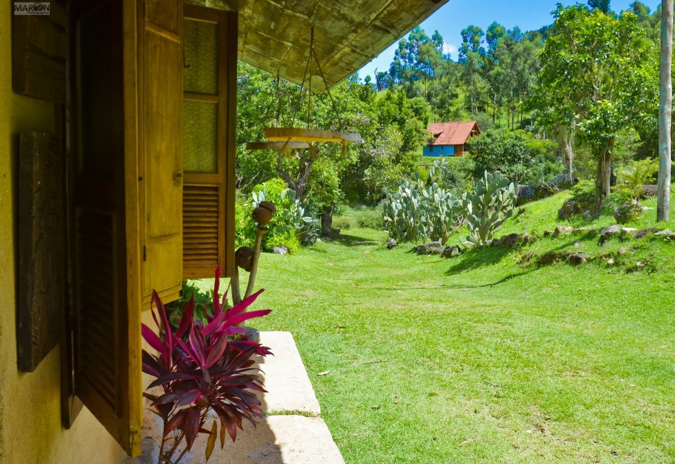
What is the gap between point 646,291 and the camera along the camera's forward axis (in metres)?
7.10

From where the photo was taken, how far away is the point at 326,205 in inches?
746

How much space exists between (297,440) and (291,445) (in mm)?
87

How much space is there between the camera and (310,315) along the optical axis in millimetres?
7164

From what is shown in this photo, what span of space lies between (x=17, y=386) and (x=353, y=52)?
3.39 meters

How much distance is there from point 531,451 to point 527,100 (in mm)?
15439

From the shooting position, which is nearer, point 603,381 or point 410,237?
point 603,381

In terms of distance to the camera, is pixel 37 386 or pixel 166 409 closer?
pixel 37 386

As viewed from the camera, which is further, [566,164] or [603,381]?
[566,164]

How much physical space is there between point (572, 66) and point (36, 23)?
1478 centimetres

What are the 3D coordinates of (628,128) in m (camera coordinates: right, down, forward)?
(7.45, -2.65, 15.17)

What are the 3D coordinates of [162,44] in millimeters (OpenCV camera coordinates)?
(-851, -914, 2873)

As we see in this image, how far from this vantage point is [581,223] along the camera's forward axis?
1355 cm

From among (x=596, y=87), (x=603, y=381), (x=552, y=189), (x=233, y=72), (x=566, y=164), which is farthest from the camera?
(x=566, y=164)

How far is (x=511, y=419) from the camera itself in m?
4.09

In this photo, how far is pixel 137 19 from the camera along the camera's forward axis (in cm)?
253

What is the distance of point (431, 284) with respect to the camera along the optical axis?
1013 cm

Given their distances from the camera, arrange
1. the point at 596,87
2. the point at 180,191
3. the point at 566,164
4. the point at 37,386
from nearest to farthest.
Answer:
1. the point at 37,386
2. the point at 180,191
3. the point at 596,87
4. the point at 566,164

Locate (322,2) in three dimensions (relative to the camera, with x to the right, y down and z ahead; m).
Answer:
(-0.09, -1.37, 3.54)

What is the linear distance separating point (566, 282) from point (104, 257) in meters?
7.60

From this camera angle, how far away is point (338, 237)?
20719 mm

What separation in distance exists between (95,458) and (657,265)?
7.25 meters

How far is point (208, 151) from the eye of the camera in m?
3.98
